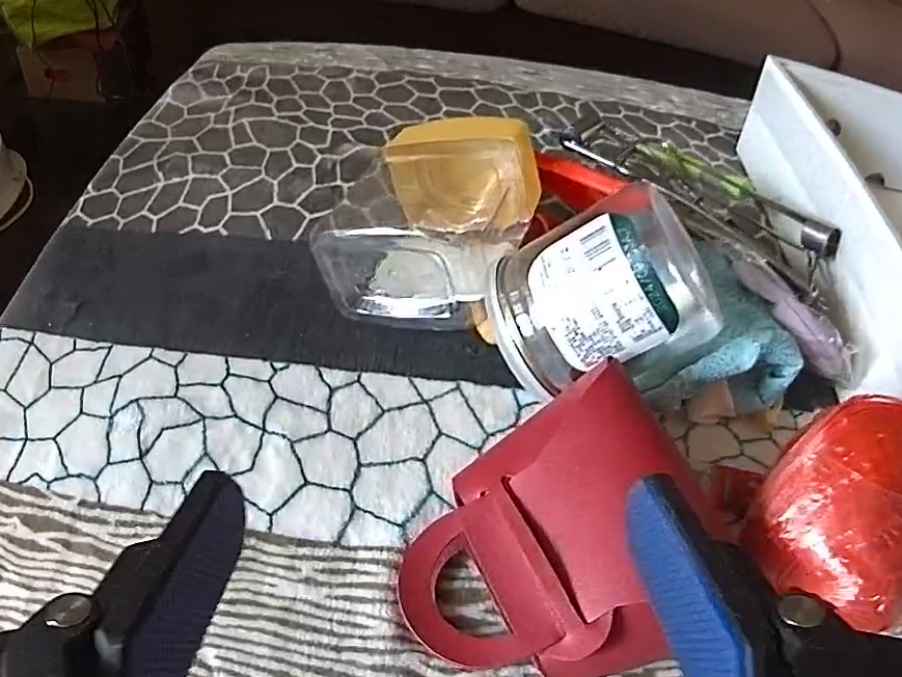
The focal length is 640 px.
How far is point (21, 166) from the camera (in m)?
1.003
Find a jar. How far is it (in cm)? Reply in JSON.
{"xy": [617, 285], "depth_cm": 25.4}
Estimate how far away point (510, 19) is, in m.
0.960
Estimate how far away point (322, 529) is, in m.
0.263
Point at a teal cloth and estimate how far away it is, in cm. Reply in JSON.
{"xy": [755, 354], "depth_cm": 27.2}
